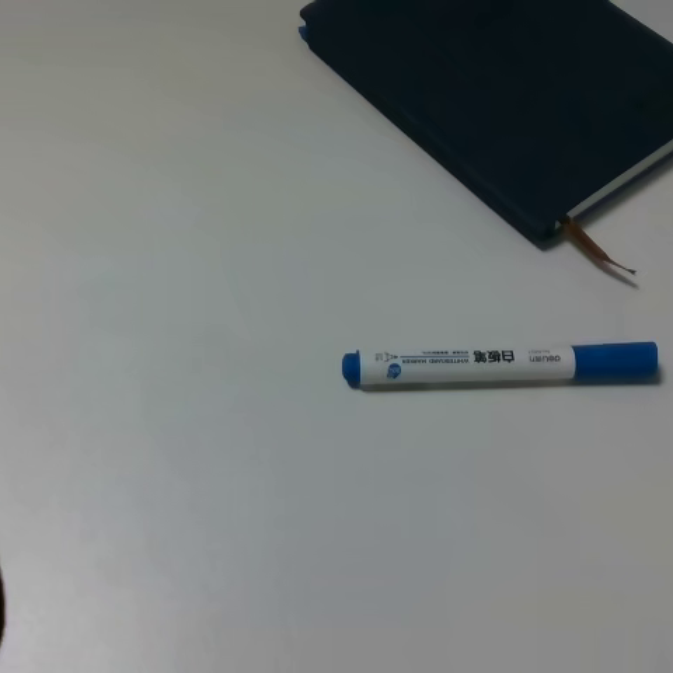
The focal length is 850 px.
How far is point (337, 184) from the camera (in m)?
0.461
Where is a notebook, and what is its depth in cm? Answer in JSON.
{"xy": [546, 104], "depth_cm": 47.1}
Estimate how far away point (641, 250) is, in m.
0.437
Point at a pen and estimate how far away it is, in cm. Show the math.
Position in the image: (606, 361)
Endpoints: (342, 369), (656, 361)
Span in the image = √((656 − 342)² + (369 − 361)²) = 314 px
Physical span ≈ 14.2 cm
Distance from the camera = focal length × physical span ÷ span in the image = 850 × 14.2 ÷ 314 = 38.4 cm
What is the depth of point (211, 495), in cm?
36.1
